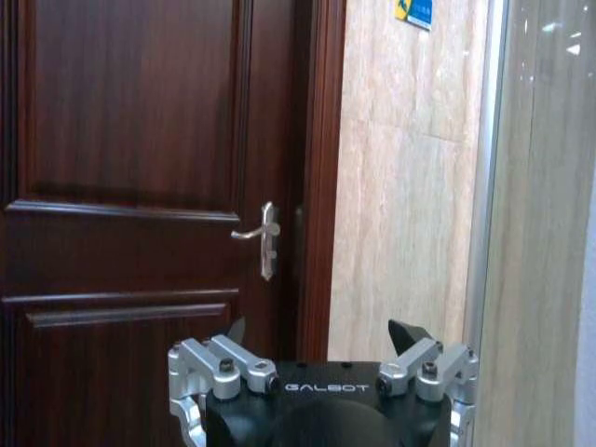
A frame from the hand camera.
How far is it from the surface at <16, 247> over to the surface at <451, 312>, in cm?
106.2 cm.
I want to know how far the surface at <241, 34> is from the surface at <216, 351>. (in cm)
69.2 cm.
If I'm looking through this camera, how far away is the surface at <451, 312>, in cm?
90.6 cm.
